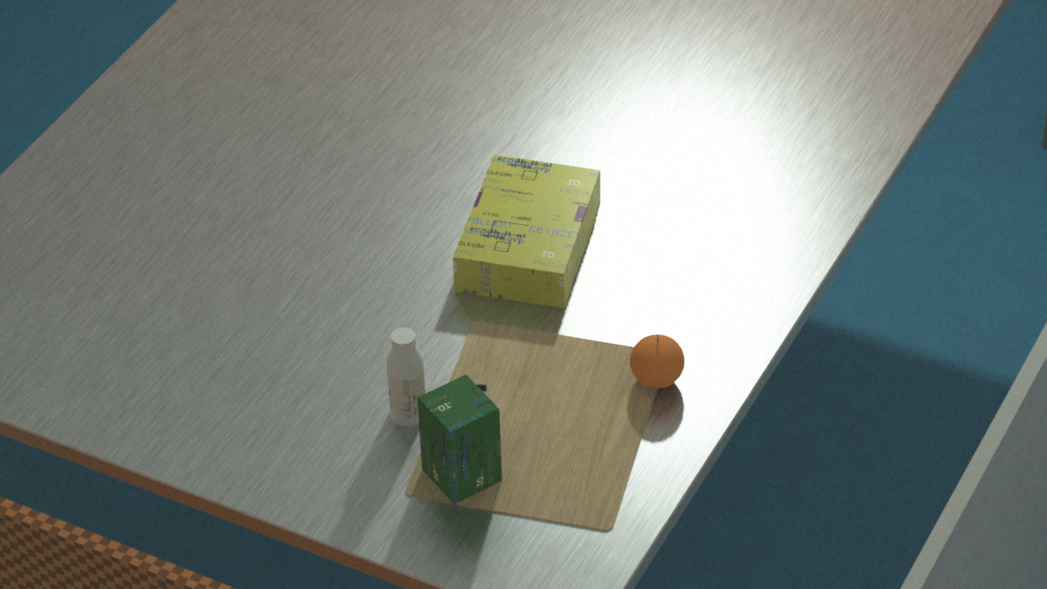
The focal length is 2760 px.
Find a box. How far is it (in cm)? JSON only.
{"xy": [527, 231], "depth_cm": 363.1}
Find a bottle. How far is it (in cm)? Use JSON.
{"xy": [405, 377], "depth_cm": 339.7}
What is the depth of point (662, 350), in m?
3.45
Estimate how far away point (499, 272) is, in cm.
359.3
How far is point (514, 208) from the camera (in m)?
3.67
